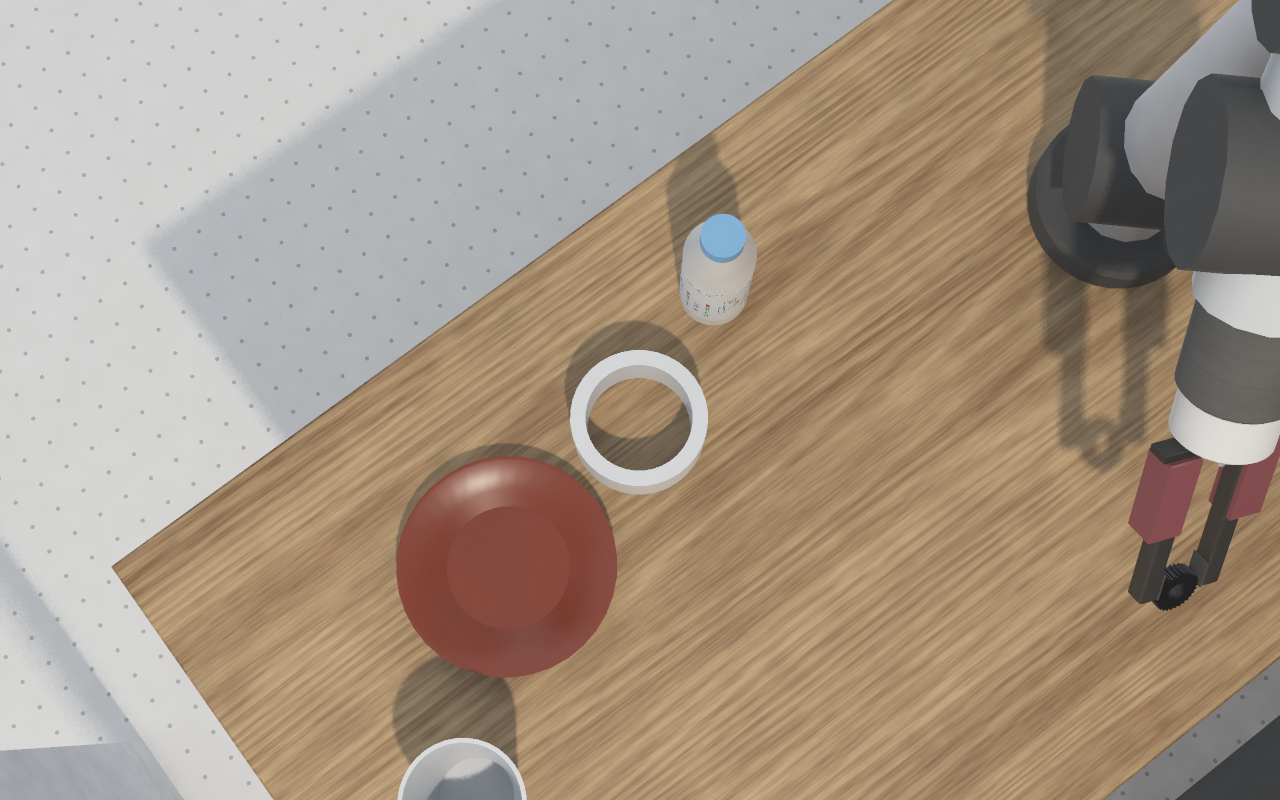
Which would the camera see as farther away: the gear at (1176, 586) or the spot at (852, 378)? Tell me briefly.
Answer:
I'd go with the spot at (852, 378).
Camera distance of the bottle at (717, 270)? Tell me briefly.
Answer:
1.12 meters, roughly.
How far apart, point to point, are the plate at (506, 566) and the spot at (918, 408)? Tell me briefly.
Answer:
It comes to 0.32 meters.
Calculate the distance from the bottle at (717, 270) to the gear at (1176, 586). Tell me briefly.
Answer:
Looks like 0.36 meters.
How far are the spot at (226, 727) and the spot at (711, 282) from each other? Tell me briefly.
Answer:
roughly 0.47 meters
Find the distance between the spot at (1158, 405) and the spot at (852, 378). Tell me briefly.
Answer:
My estimate is 0.23 meters.
The spot at (1087, 266) is how far from the spot at (429, 515)? Tell me briefly.
Answer:
Around 0.51 meters.
